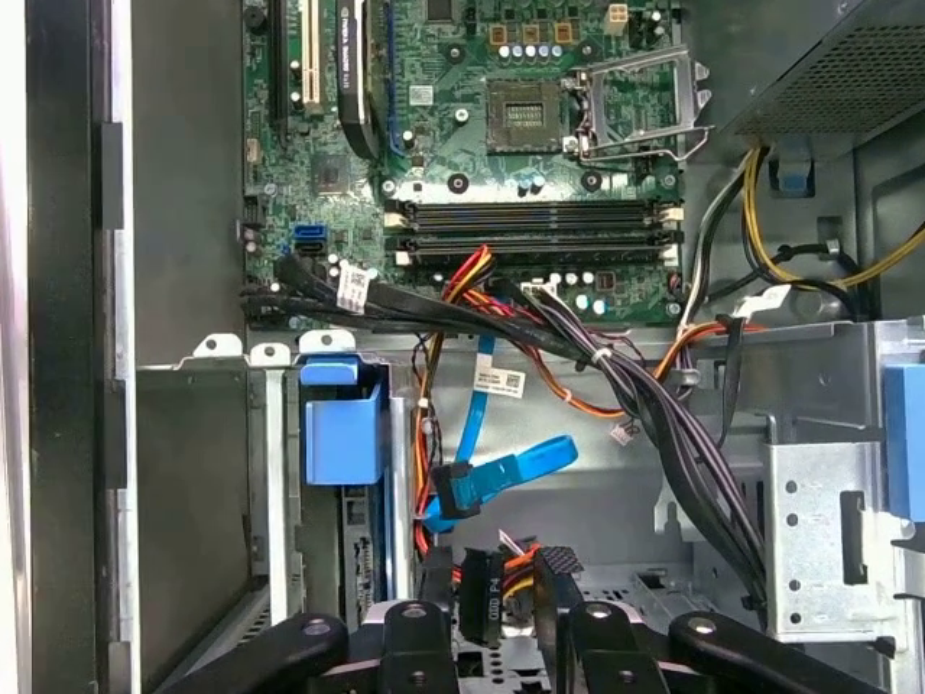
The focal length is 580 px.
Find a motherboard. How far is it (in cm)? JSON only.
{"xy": [422, 130], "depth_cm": 32.4}
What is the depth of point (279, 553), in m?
0.180
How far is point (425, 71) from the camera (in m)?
0.326
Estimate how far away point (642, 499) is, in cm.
33.6
